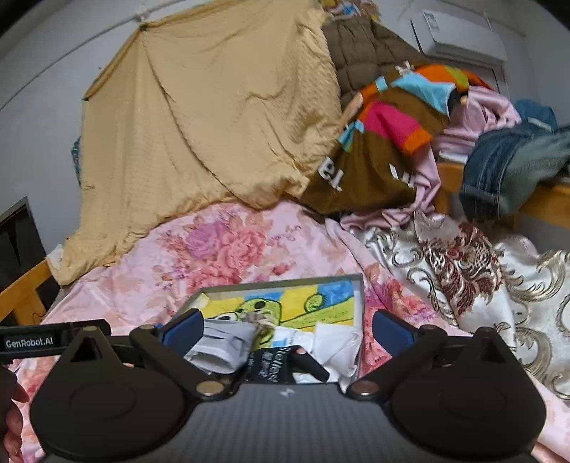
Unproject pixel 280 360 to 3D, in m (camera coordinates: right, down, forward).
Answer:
(-0.008, 0.121, 0.266)

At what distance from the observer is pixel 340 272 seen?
501 mm

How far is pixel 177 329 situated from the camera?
100 mm

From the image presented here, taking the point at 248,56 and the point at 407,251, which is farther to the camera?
the point at 248,56

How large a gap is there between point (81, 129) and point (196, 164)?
2.529 feet

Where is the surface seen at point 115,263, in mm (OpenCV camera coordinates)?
(-556, 50, 724)

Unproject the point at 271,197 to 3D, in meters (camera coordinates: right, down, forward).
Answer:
(-0.045, -0.140, 0.732)

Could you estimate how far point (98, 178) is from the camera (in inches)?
36.21

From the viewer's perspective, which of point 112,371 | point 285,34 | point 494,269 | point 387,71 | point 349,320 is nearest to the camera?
point 112,371

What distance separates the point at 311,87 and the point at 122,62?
39.50 inches

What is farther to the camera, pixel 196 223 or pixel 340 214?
pixel 196 223

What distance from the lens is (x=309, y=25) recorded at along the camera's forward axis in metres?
0.652

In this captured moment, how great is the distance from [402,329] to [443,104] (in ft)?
1.791

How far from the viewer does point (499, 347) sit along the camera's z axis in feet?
0.208

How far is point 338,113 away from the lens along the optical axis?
2.304 feet

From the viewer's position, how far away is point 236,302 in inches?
20.53

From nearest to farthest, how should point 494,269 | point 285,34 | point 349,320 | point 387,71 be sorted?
point 494,269, point 349,320, point 387,71, point 285,34

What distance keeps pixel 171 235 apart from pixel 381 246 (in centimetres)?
58.1

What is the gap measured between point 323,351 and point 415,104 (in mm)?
530

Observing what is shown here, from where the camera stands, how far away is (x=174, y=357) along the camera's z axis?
6.8 centimetres

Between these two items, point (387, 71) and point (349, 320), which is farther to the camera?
point (387, 71)

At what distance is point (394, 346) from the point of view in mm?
101

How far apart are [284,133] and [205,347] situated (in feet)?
2.621
